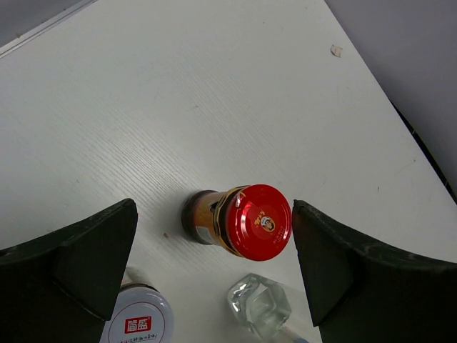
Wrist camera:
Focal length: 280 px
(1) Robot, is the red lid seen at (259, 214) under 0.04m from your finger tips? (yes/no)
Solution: no
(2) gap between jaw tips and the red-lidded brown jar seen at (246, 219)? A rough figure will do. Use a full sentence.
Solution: The gap between the jaw tips and the red-lidded brown jar seen at (246, 219) is about 0.09m.
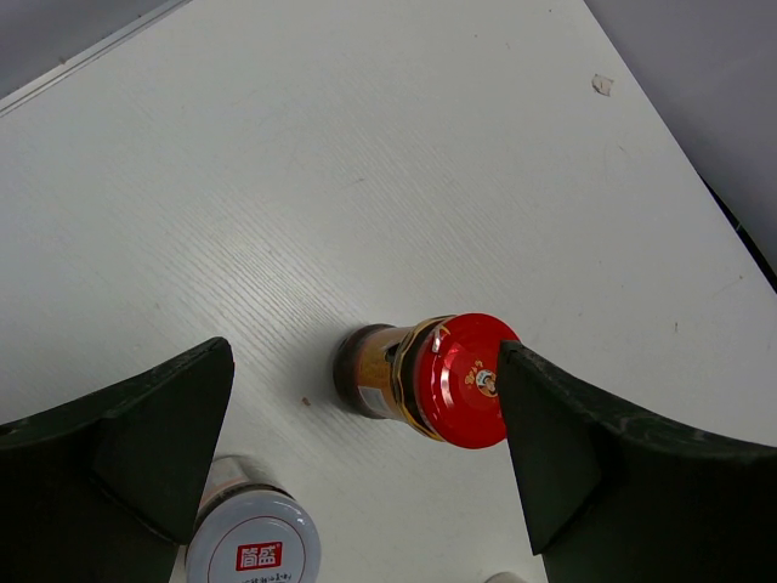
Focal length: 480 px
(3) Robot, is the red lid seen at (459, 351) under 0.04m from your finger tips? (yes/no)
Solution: no
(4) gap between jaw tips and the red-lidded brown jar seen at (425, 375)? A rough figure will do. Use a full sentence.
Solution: The gap between the jaw tips and the red-lidded brown jar seen at (425, 375) is about 0.08m.
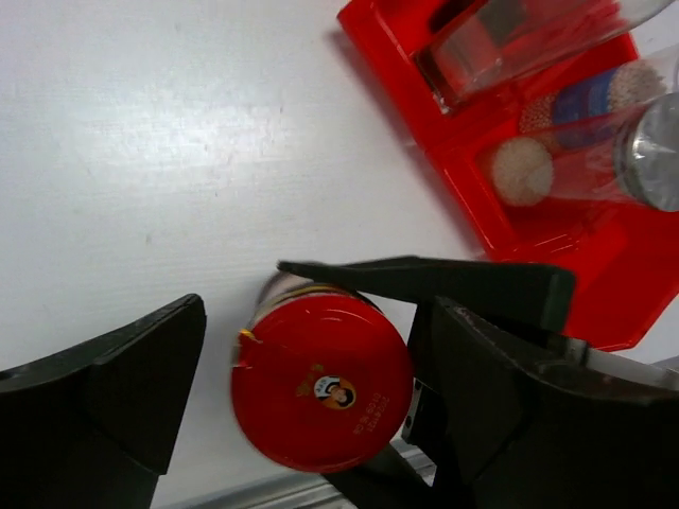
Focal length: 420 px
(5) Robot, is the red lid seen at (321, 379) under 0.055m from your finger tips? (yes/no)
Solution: yes
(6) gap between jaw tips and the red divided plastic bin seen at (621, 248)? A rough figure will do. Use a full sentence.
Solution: The gap between the jaw tips and the red divided plastic bin seen at (621, 248) is about 0.43m.
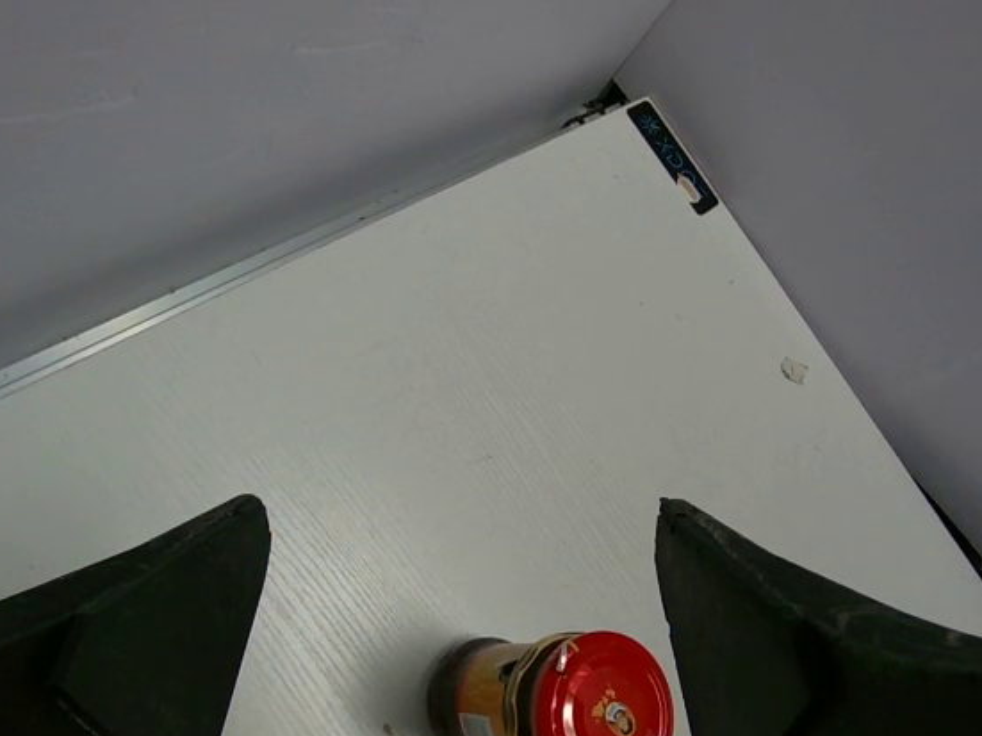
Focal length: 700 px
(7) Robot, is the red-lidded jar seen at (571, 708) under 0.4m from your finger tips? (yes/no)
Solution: yes
